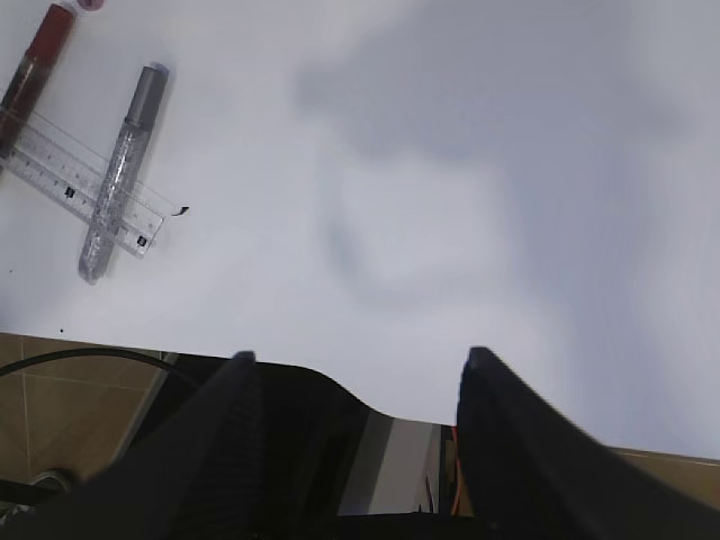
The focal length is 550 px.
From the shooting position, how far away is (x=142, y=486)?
0.070 m

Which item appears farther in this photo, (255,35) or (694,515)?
(255,35)

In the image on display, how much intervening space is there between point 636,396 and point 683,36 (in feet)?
0.603

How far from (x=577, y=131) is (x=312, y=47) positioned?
144mm

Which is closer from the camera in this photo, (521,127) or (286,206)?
(521,127)

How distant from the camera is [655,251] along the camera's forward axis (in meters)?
0.285

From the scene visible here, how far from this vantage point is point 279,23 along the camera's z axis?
0.294 m

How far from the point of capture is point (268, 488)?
0.596m

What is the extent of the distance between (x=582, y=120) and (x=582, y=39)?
0.039m

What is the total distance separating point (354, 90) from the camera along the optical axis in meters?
0.294

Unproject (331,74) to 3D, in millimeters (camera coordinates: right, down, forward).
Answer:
(-17, -92, 294)

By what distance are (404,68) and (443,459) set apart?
0.916m

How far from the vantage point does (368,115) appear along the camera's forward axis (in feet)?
0.968

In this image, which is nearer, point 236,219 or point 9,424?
point 236,219

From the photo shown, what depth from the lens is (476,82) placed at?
284 millimetres

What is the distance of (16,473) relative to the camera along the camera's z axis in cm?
144.4

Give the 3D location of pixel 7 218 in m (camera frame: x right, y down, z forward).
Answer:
(-0.216, -0.018, 0.339)
